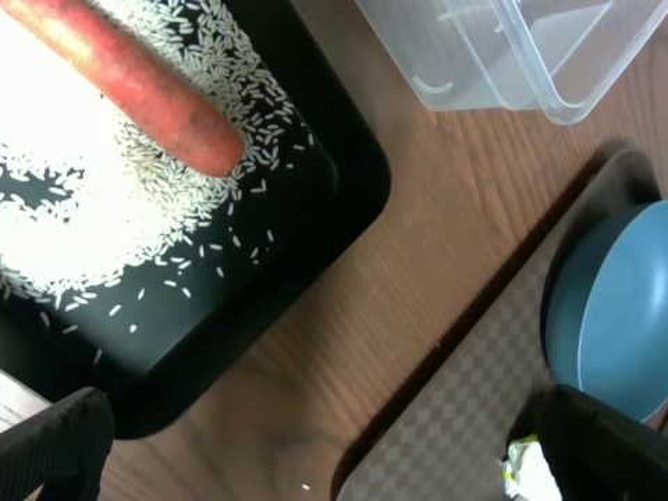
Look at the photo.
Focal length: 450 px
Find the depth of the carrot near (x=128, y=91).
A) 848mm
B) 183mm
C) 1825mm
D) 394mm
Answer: B)
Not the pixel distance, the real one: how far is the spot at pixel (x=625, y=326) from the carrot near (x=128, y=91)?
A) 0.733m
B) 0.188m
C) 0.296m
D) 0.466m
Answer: D)
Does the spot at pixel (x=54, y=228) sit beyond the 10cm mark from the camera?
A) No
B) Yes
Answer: B)
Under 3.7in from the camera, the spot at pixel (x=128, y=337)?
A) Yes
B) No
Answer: B)
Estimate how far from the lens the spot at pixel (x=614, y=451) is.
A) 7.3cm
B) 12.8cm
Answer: A)
